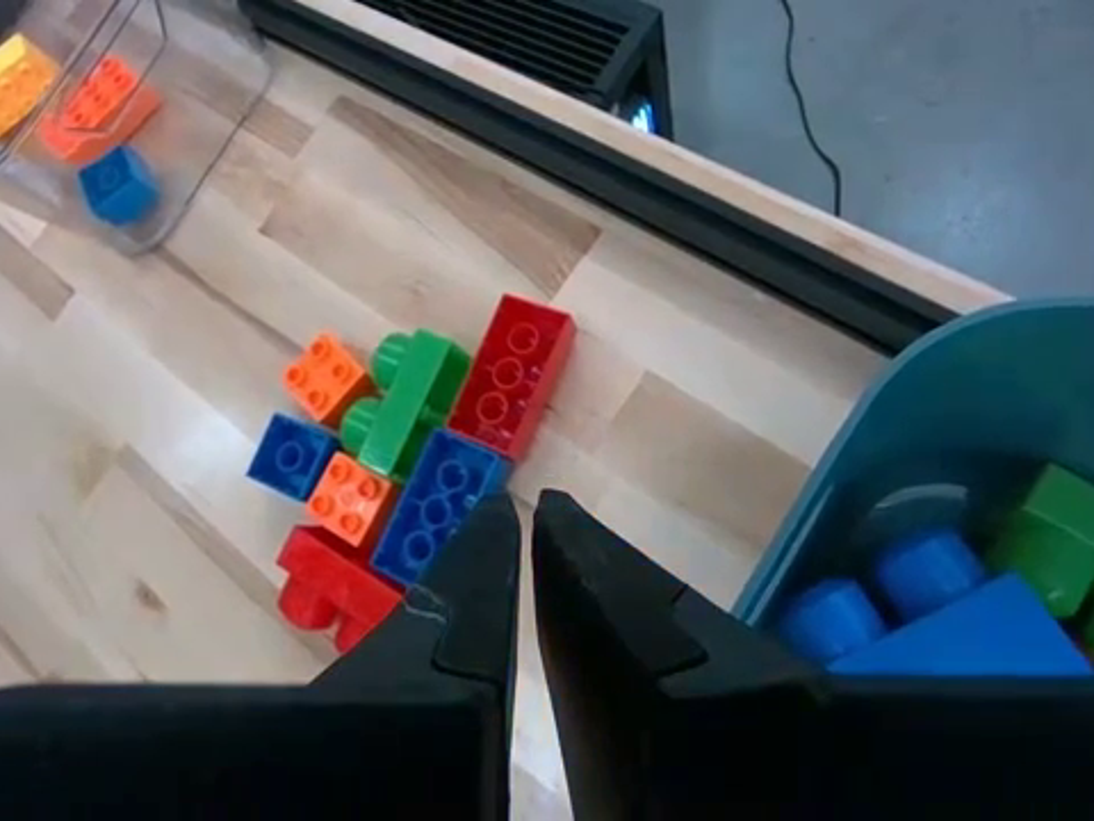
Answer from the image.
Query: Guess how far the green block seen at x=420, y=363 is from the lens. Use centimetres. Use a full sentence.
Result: The green block seen at x=420, y=363 lies at roughly 31.3 cm from the camera.
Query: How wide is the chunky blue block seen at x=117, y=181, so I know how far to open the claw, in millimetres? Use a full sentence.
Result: The true width of the chunky blue block seen at x=117, y=181 is 38 mm.
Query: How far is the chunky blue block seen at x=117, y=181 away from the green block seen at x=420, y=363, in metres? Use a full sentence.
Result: The segment joining the chunky blue block seen at x=117, y=181 and the green block seen at x=420, y=363 has a length of 0.220 m.
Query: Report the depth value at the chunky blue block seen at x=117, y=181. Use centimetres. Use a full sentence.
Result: The estimated depth of the chunky blue block seen at x=117, y=181 from the camera is 40.2 cm.
